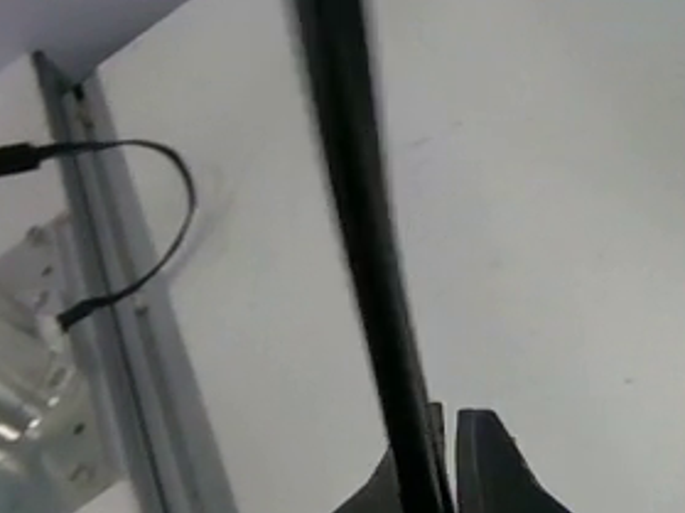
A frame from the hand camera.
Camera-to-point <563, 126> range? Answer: Point <563, 126> has a depth from the camera of 17.1 in.
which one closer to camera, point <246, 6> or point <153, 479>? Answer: Comparing how far point <246, 6> and point <153, 479> are from the camera, the nearer is point <153, 479>.
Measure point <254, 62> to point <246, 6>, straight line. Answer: The real-world distance between point <254, 62> and point <246, 6> is approximately 2.4 in.
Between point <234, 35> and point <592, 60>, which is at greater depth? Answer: Measured from the camera, the farther of point <234, 35> and point <592, 60> is point <234, 35>.
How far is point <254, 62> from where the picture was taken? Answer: The depth of point <254, 62> is 23.2 in.
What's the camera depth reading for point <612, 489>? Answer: Point <612, 489> has a depth from the camera of 12.8 in.
